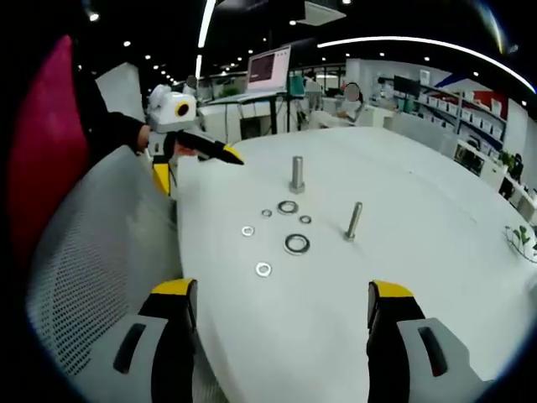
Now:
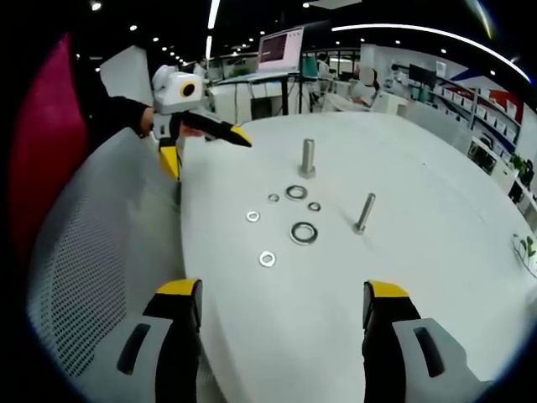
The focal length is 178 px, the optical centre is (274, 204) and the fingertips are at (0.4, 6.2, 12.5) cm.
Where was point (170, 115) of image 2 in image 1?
[165, 134]
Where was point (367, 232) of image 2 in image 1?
[357, 239]
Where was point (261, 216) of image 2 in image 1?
[255, 230]
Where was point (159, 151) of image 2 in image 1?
[153, 168]
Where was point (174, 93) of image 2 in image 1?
[170, 113]
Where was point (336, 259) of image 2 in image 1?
[328, 267]
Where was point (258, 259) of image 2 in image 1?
[254, 270]
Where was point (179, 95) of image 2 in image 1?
[174, 114]
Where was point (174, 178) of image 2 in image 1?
[165, 194]
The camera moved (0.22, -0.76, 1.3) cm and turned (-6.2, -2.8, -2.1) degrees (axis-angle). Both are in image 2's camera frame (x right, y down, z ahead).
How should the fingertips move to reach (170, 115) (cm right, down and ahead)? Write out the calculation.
Match in image 1: (165, 134)
Lens distortion: too large to triangulate
Depth by eye ≈ 20.4 cm
Right of the camera ≈ -15.2 cm
Down from the camera ≈ -12.9 cm
Offset = (right, down, depth) − fingertips = (-15.2, -12.9, 20.4) − (0.4, 6.2, 12.5) = (-15.6, -19.1, 7.9) cm
If I closed now, would that point be between the fingertips? no
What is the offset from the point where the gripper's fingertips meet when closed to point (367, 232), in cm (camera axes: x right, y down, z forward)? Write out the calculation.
Match in image 1: (357, 239)
Lens distortion: too large to triangulate
Depth by eye ≈ 21.7 cm
Right of the camera ≈ 12.7 cm
Down from the camera ≈ 3.8 cm
Offset = (right, down, depth) − fingertips = (12.7, 3.8, 21.7) − (0.4, 6.2, 12.5) = (12.3, -2.4, 9.2) cm
If I closed now, would that point be between the fingertips? no
